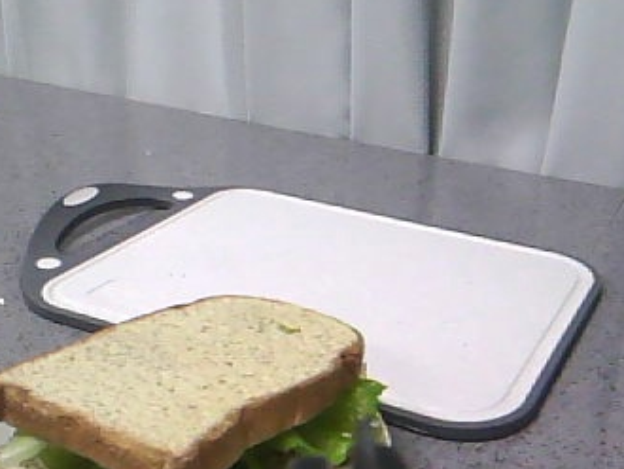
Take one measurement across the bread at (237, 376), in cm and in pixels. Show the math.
True size: about 13.8 cm
Endpoints: (65, 446), (354, 329)
Size in pixels = sqrt((354 - 65)^2 + (446 - 329)^2) = 312 px
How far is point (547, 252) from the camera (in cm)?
65.4
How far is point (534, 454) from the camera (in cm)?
44.9
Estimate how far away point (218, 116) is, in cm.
96.1
